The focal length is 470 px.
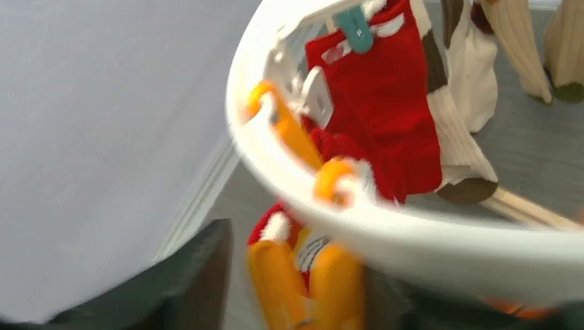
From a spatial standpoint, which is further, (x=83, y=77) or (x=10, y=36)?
(x=83, y=77)

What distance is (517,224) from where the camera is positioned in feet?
1.704

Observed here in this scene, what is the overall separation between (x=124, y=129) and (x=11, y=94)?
6.03 inches

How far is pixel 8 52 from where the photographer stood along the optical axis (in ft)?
1.643

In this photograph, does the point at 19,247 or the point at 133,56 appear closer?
the point at 19,247

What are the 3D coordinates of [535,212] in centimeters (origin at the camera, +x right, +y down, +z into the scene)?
(25.4, 5.0, 48.1)

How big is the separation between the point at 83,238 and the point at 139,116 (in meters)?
0.183

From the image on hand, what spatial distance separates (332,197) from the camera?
125 millimetres

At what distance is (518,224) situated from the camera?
1.704 ft

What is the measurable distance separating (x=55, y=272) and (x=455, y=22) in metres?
0.570

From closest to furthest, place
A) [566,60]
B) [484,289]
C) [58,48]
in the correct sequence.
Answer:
[484,289], [566,60], [58,48]

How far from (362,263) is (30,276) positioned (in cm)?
59.2

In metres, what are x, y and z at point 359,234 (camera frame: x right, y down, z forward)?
(0.017, 0.017, 0.114)

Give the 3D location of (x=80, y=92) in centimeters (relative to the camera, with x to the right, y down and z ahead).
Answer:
(-26.2, -8.9, 57.7)

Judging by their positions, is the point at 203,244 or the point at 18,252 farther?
the point at 18,252

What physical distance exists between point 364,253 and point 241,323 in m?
0.504

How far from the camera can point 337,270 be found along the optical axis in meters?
0.126

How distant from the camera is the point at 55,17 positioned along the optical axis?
53.2 cm

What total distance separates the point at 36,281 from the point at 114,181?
16.1 cm

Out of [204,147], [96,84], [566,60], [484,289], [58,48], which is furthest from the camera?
[204,147]

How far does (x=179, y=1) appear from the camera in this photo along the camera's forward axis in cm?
66.0

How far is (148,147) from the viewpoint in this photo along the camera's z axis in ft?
2.240

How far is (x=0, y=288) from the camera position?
1.829ft
